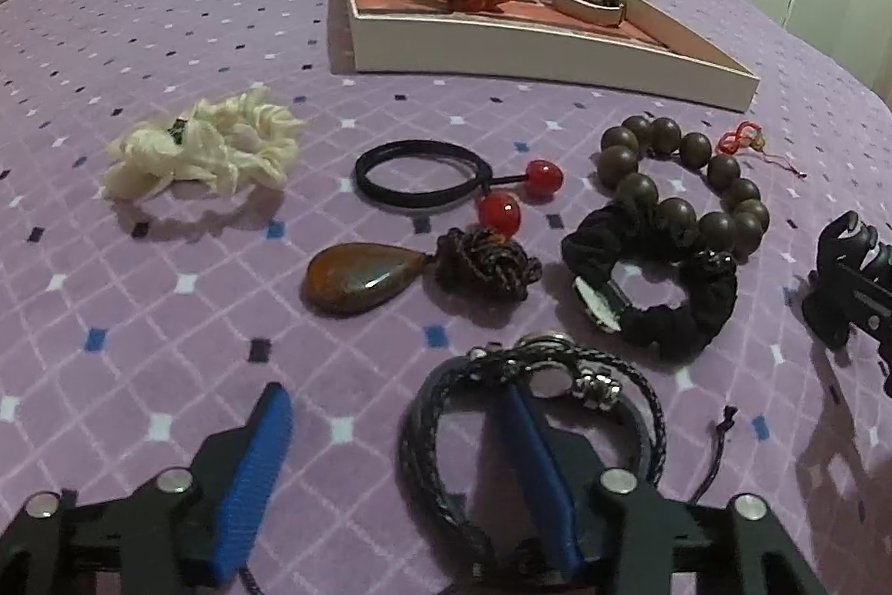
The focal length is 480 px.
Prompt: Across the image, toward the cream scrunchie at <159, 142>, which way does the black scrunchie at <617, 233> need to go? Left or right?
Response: left

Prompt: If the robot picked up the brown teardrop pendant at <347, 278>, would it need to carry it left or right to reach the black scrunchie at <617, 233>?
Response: right

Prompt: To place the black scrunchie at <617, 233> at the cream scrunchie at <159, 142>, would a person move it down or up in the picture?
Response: up

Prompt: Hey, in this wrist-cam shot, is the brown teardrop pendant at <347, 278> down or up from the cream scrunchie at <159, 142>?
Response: down

